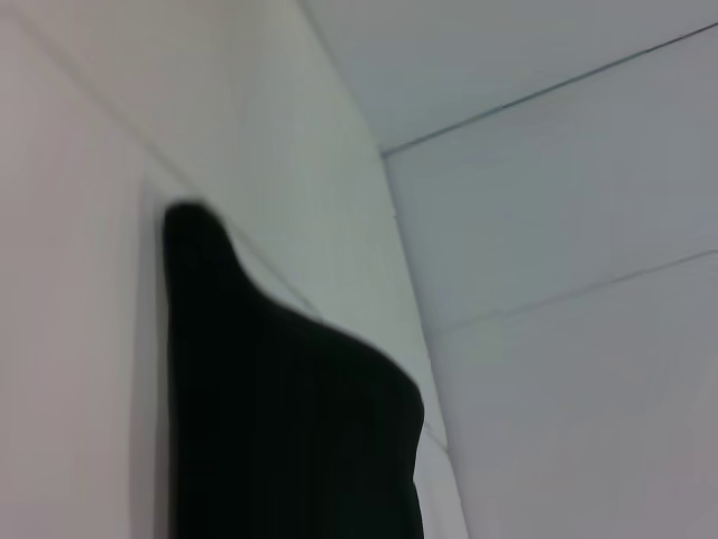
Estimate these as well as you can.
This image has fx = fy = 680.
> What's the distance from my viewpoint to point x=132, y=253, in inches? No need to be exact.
Roughly 13 in from the viewpoint.
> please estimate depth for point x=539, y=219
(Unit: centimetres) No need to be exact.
It's roughly 106 cm from the lens.
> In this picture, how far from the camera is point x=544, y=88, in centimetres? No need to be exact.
The depth is 115 cm.
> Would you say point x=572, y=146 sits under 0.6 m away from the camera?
No
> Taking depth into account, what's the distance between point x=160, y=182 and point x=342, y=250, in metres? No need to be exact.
Looks like 0.36 m.
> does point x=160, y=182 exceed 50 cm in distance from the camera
No
